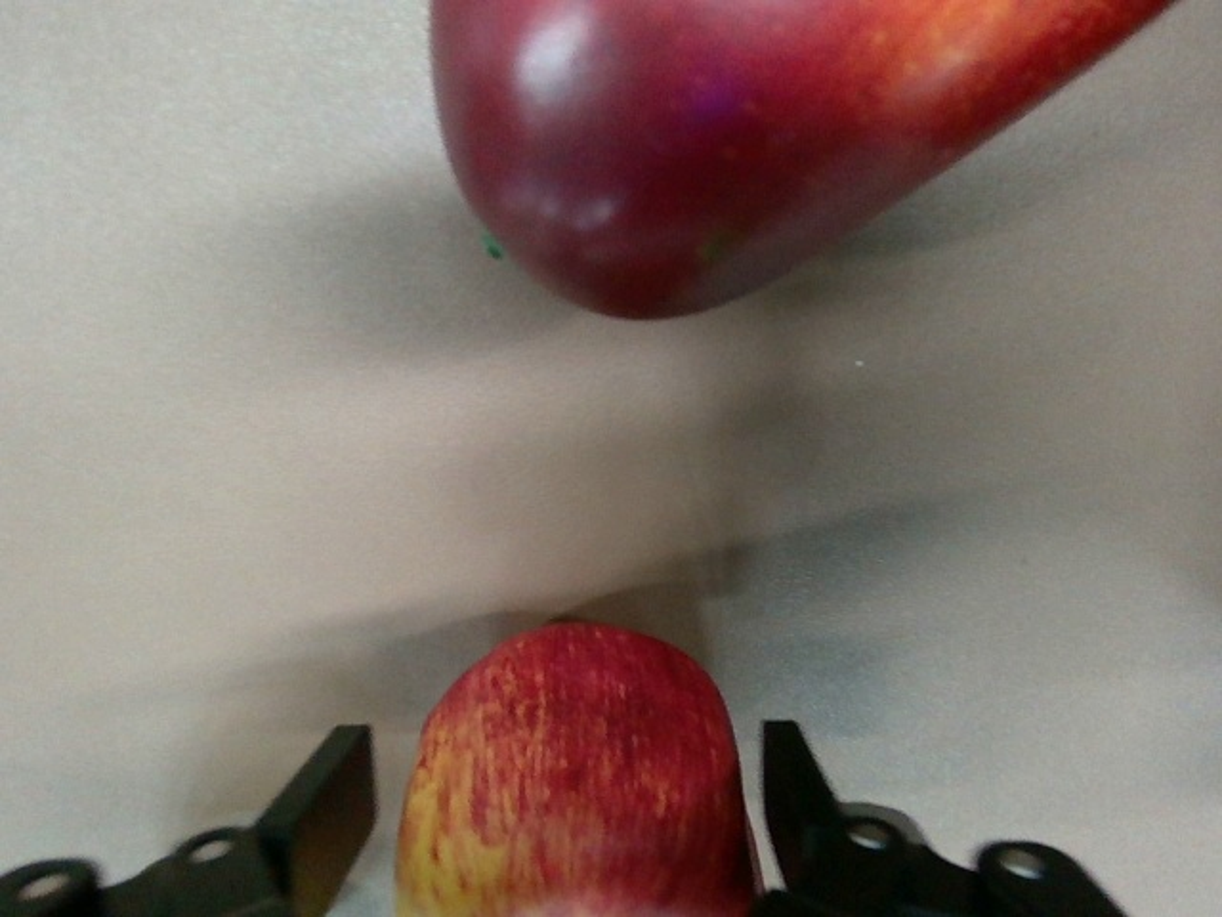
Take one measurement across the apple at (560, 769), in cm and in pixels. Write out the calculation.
Physical span ≈ 5.6 cm
Edges: (415, 769), (737, 769)
Span in pixels = 737 − 415 = 322 px
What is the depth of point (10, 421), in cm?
14.5
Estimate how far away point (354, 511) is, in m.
0.152
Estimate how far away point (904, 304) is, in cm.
13.0
